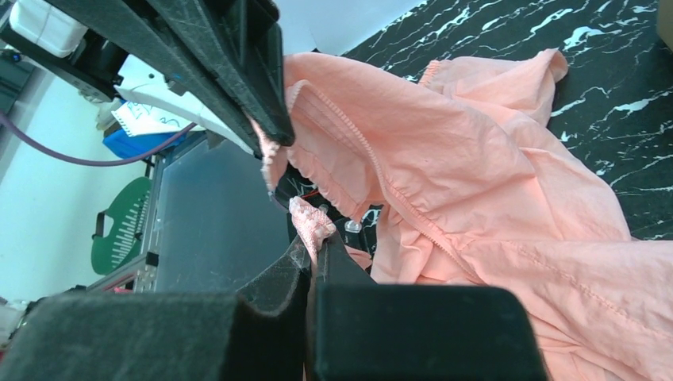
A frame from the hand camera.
1. camera to pixel 652,78 distance pls
Report lengths in metres. Answer in a sentence.
The depth is 0.369 m.
2. So how far away from us is pixel 555,27 in this picture? Report lengths in metres. Answer in a sentence.
I'd say 0.458 m.
3. What's the camera's distance to pixel 533,81? Report lengths in metres. Tell me briefly.
0.390 m from the camera.
4. Compute the depth of pixel 521,213 in camera coordinates. Report lengths in metres. Tell me briefly.
0.345 m or so.
